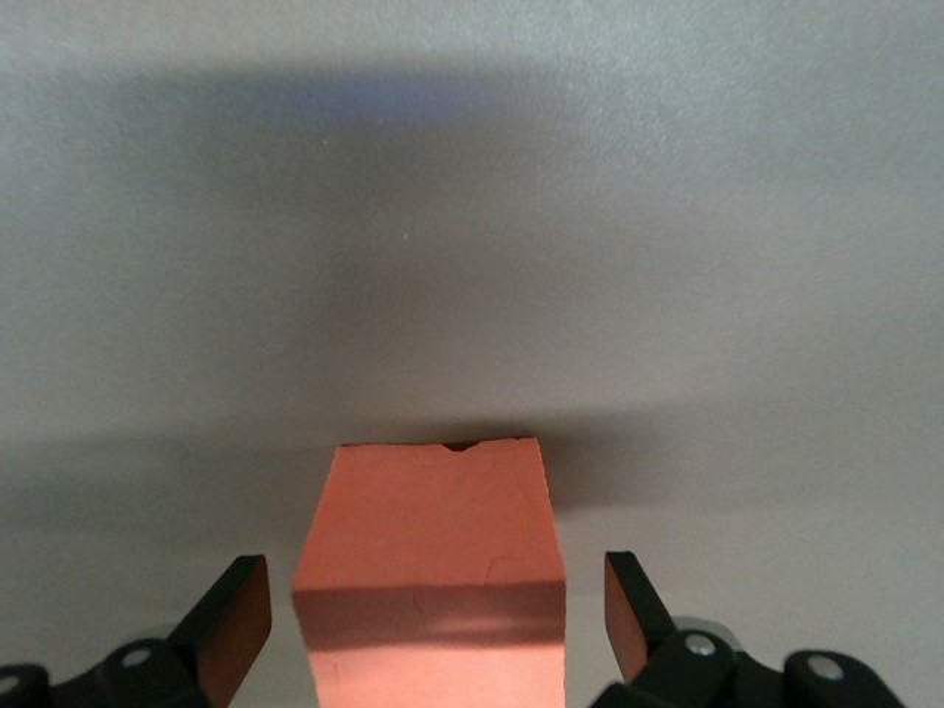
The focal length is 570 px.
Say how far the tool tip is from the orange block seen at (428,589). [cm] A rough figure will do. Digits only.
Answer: 4
